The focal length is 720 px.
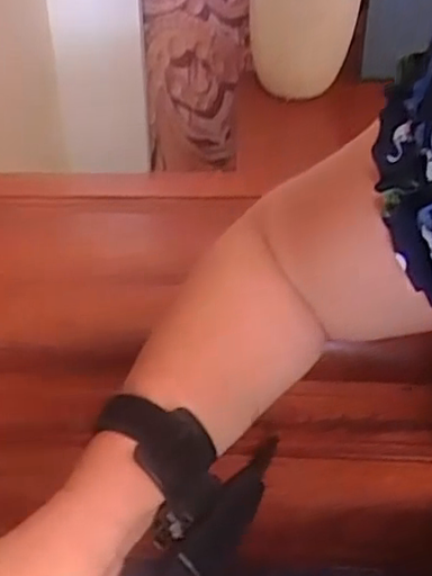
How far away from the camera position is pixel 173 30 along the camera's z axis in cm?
149.7

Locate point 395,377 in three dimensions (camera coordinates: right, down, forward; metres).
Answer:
(0.112, 0.058, 0.459)

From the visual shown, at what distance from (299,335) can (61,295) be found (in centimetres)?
17.9

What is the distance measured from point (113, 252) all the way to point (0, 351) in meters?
0.104

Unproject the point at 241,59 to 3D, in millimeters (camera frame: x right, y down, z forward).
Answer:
(47, -455, 1537)

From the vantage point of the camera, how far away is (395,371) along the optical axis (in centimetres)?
45.7

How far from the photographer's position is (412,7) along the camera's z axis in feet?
4.508

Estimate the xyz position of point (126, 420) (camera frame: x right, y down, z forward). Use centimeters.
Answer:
(-4.1, 6.1, 32.3)

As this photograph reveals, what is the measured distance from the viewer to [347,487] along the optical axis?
52.5 cm

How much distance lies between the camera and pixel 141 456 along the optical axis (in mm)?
314

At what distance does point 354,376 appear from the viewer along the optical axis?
457 mm

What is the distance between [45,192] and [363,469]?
1.027ft

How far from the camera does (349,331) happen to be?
1.261ft

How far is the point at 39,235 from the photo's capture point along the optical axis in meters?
0.511

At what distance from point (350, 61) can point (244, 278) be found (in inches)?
41.25

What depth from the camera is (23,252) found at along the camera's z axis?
1.623 feet
